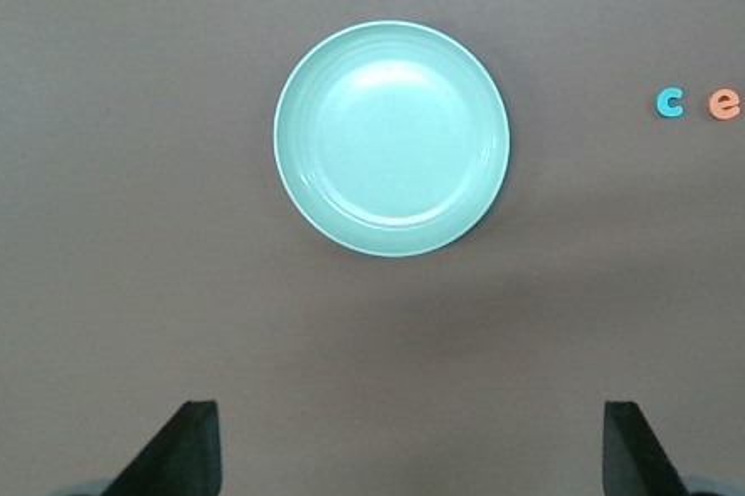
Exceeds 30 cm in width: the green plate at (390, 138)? no
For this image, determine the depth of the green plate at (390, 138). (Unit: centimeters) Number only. 56.0
